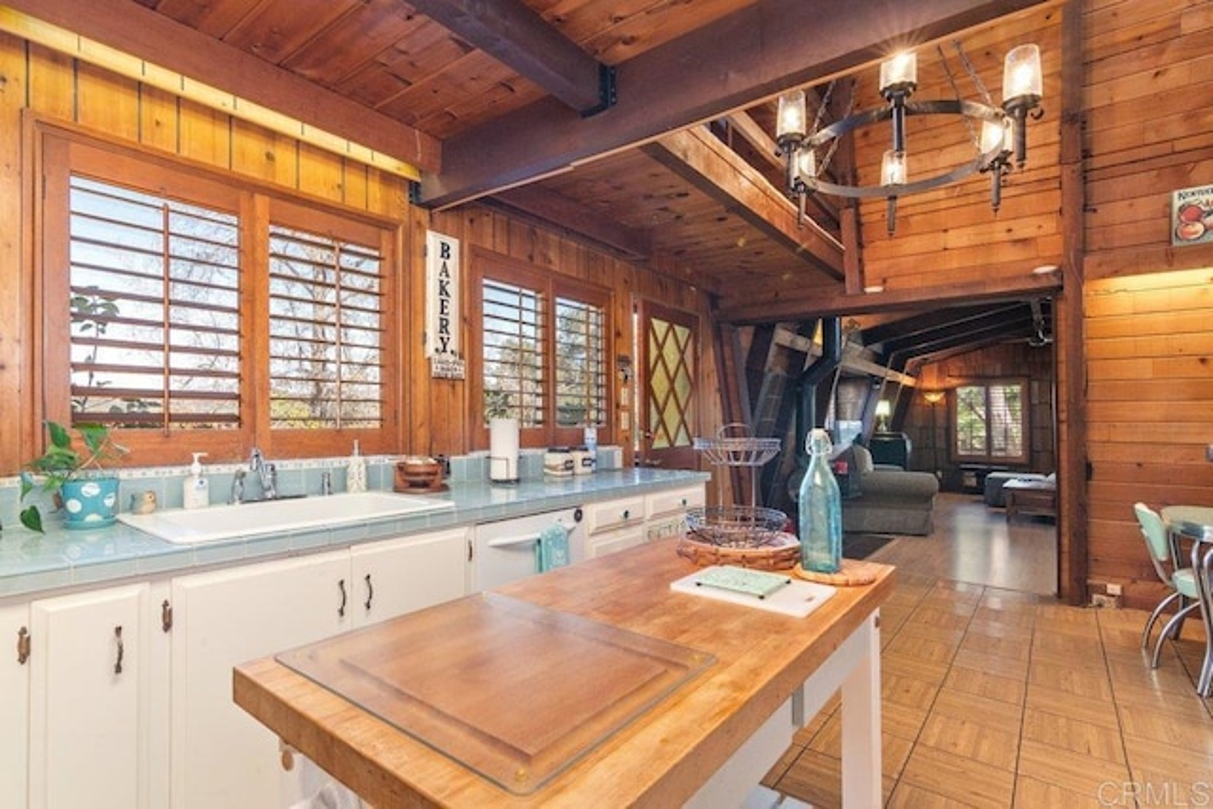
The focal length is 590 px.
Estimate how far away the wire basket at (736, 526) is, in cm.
164.0
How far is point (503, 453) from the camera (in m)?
2.92
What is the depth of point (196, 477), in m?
1.97
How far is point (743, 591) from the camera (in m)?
1.19
